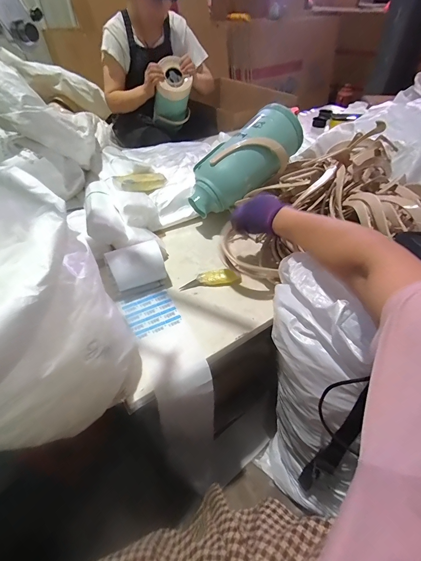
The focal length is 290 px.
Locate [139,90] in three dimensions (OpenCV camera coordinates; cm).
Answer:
(-29.2, -78.5, 120.3)

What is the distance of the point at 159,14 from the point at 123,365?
4.415ft

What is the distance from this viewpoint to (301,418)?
584mm

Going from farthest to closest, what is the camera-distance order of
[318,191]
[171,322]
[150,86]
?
[150,86], [318,191], [171,322]

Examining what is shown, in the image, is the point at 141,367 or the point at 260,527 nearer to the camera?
the point at 260,527

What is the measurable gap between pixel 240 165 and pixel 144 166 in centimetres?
30.4

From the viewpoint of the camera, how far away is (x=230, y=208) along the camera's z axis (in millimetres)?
801

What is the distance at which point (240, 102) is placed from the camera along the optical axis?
1.84 meters

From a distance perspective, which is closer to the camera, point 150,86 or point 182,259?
point 182,259

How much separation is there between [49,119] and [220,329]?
662 mm

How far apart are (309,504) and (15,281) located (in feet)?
2.66

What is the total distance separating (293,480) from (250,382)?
10.50 inches

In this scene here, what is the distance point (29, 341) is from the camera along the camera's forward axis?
0.33 meters

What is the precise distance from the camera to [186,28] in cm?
127.9

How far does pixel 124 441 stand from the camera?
88.6cm

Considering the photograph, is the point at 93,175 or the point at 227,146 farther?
the point at 93,175

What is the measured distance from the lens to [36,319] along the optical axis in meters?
0.34

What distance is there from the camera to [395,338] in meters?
0.27

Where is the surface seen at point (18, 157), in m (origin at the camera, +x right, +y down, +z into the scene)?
(-0.469, -0.299, 0.708)

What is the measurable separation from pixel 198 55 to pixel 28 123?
98.1cm

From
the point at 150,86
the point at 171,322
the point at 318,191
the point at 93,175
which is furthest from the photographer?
the point at 150,86

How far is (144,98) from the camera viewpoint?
48.49 inches

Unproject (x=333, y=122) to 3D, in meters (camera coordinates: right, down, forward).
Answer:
(0.562, -0.721, 1.331)
